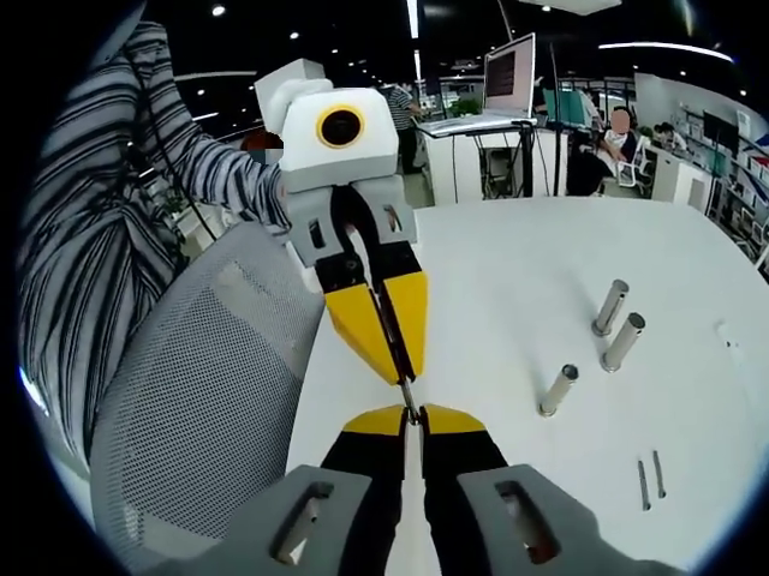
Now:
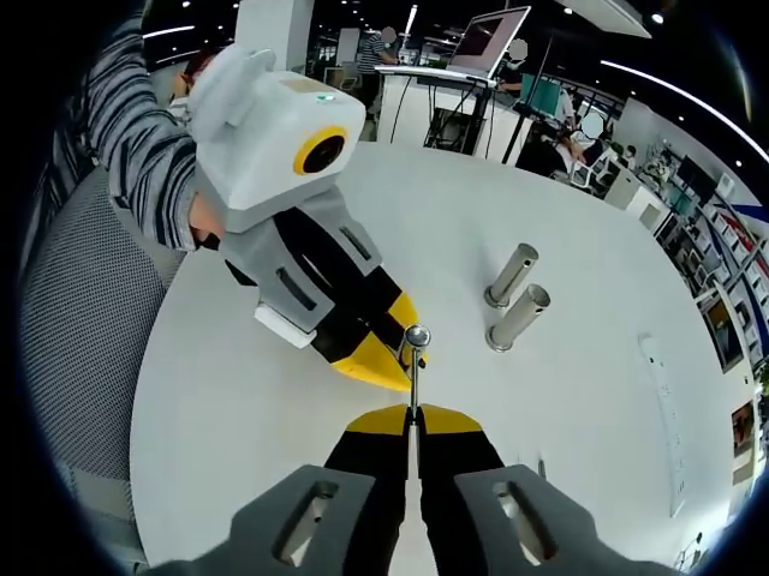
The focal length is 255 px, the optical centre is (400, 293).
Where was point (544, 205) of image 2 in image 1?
[613, 228]
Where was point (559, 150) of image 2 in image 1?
[600, 156]
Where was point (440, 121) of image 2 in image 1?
[485, 159]
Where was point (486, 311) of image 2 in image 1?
[596, 342]
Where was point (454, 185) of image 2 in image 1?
[538, 232]
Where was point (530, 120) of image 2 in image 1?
[565, 135]
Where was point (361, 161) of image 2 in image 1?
[450, 226]
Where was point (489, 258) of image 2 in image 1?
[587, 295]
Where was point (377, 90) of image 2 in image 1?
[417, 143]
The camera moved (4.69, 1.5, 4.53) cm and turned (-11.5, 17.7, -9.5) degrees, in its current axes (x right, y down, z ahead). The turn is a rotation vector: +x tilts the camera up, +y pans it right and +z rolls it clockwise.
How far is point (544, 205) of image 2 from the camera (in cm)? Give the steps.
Match in image 1: (613, 228)
Lens distortion: too large to triangulate
Estimated depth: about 39.2 cm
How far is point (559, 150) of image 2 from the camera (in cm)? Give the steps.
Match in image 1: (600, 156)
Lens distortion: too large to triangulate
Estimated depth: about 171.4 cm
